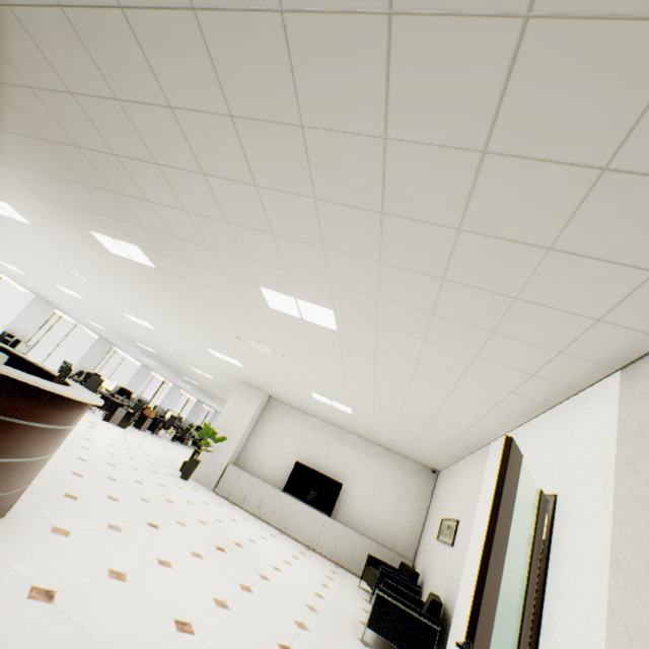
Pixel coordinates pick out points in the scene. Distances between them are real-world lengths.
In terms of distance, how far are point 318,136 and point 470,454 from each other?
612 cm

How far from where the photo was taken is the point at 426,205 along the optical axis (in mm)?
1956

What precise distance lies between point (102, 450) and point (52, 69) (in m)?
7.17

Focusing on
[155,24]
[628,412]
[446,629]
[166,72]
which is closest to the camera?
[155,24]

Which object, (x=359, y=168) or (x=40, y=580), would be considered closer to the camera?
(x=359, y=168)

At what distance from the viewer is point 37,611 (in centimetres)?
200

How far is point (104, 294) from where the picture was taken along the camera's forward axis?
26.9ft

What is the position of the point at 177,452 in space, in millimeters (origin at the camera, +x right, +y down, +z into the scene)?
(-6057, 5303, 13414)

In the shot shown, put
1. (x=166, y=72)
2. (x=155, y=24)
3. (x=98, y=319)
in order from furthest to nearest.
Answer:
(x=98, y=319)
(x=166, y=72)
(x=155, y=24)

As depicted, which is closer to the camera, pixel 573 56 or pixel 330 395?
pixel 573 56

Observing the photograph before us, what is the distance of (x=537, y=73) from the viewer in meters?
1.25

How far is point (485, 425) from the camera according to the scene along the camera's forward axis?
4520mm

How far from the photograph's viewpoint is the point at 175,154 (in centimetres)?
255

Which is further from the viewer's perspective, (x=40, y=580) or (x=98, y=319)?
(x=98, y=319)

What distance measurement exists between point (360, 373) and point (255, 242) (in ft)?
8.76

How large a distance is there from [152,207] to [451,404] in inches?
171

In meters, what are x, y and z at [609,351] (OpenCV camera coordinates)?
(2.03, 0.19, 2.31)

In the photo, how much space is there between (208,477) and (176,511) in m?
3.86

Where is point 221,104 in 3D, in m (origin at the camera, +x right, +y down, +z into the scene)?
(-0.63, -1.34, 1.99)

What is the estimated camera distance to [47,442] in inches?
107

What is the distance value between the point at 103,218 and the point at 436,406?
5.19 m

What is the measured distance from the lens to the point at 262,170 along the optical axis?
2.30 m

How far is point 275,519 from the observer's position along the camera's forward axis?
8.26 meters
